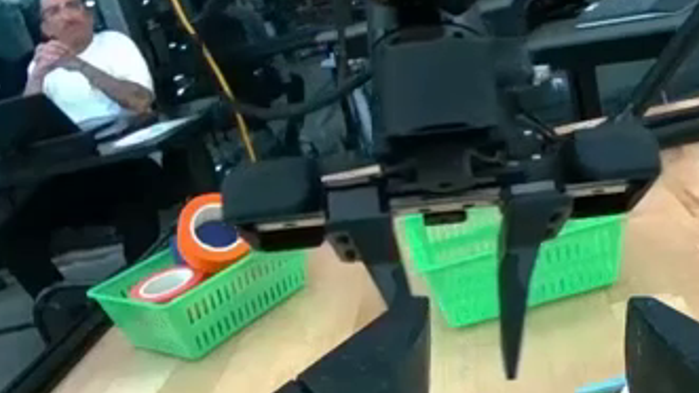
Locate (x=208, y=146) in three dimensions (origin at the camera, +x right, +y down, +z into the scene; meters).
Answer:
(-0.484, -0.173, 2.516)

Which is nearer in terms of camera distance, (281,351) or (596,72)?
(281,351)

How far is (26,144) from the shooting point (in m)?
2.421

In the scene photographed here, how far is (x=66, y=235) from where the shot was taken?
2.812 meters

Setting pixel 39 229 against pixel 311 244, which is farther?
pixel 39 229

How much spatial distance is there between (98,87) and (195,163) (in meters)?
0.409

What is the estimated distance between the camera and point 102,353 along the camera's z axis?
0.626 metres

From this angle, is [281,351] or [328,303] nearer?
[281,351]

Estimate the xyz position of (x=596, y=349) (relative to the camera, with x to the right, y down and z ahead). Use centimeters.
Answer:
(15.7, 9.8, 41.6)

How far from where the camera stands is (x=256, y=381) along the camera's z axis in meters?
0.504

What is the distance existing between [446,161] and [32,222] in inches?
104.06

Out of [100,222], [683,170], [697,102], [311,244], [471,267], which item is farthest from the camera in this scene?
[100,222]

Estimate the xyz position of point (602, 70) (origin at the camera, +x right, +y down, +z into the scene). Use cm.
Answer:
(46.4, -23.2, 120.5)

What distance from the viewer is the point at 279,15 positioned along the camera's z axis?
3.093 m

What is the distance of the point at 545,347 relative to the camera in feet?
1.427

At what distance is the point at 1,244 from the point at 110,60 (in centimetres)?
77.4

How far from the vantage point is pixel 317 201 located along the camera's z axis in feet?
1.002

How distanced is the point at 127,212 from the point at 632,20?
1967 millimetres

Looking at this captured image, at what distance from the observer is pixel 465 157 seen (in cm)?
29.0

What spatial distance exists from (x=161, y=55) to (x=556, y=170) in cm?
298.7

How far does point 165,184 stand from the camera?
2.574 meters

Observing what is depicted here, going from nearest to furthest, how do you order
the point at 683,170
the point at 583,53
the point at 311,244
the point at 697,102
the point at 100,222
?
the point at 311,244, the point at 683,170, the point at 697,102, the point at 583,53, the point at 100,222

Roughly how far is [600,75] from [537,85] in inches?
40.71
